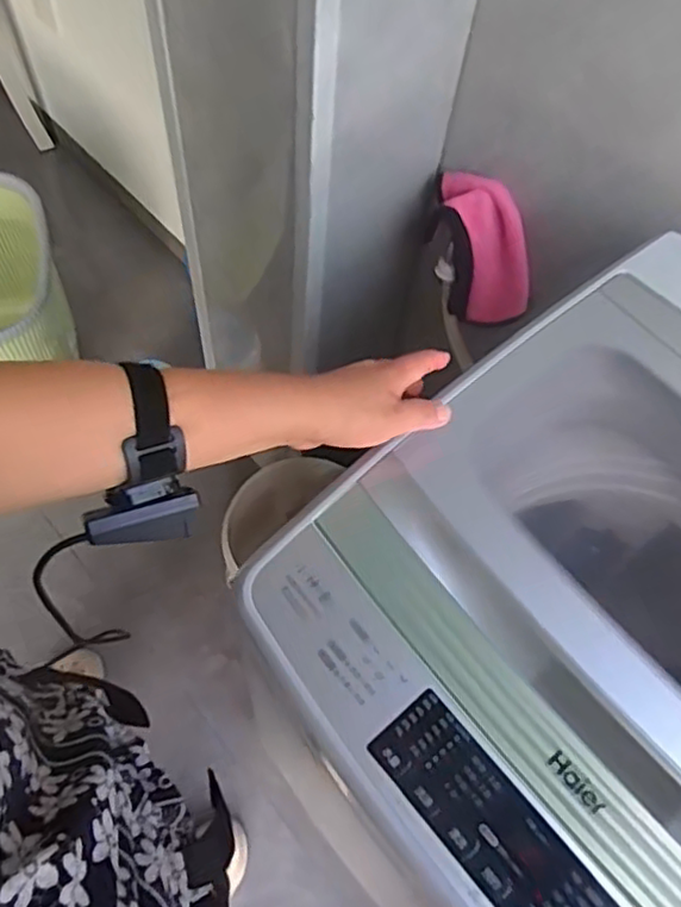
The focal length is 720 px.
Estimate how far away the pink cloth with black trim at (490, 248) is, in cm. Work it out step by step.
Edge pixels: (478, 174), (490, 325)
Physical size ≈ 18.7 cm
Size in the image = √((490 - 478)² + (325 - 174)²) = 151 px
Depth = focal length × physical size / size in the image = 720 × 18.7 / 151 = 89.2 cm
